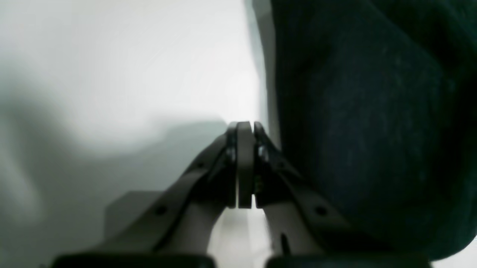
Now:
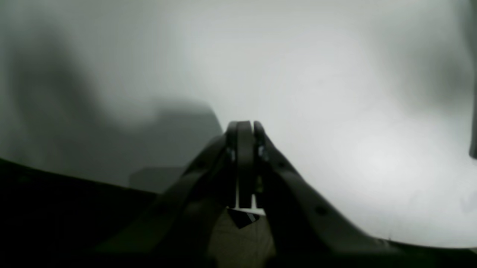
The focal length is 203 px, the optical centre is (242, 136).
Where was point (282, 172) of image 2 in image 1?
on the gripper
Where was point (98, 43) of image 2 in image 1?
out of view
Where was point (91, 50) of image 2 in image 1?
out of view
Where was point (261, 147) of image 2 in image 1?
on the gripper
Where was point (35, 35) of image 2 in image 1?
out of view
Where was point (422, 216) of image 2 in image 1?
out of view
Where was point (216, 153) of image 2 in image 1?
on the gripper
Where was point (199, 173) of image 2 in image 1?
on the gripper
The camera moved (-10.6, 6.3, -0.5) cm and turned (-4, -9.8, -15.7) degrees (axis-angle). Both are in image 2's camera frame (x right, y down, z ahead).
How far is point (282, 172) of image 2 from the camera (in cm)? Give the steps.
In image 1: it moves with the camera, so can't triangulate
Depth by eye: about 7.9 cm
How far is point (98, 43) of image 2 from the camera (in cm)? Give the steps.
In image 1: out of view, so can't triangulate
Depth by eye: about 14.6 cm
